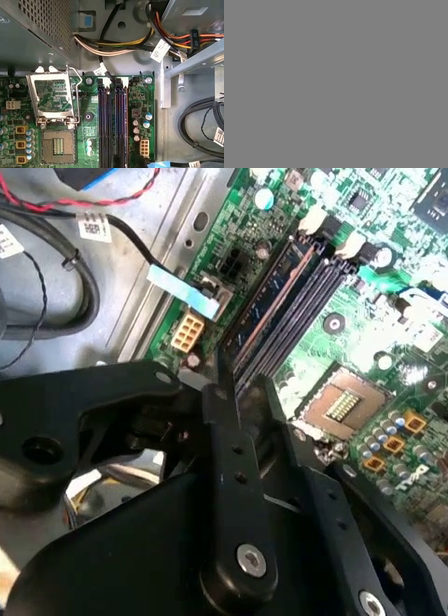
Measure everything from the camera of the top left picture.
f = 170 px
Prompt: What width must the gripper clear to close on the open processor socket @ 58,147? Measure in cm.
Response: I'd estimate 4.1 centimeters.

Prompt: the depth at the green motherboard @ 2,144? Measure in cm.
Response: Roughly 20.9 centimeters.

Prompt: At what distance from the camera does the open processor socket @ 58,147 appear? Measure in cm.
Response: Looks like 21.3 centimeters.

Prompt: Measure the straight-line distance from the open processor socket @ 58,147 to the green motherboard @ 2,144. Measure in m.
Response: Looks like 0.067 meters.

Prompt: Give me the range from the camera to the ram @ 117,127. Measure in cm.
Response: Maybe 20.4 centimeters.

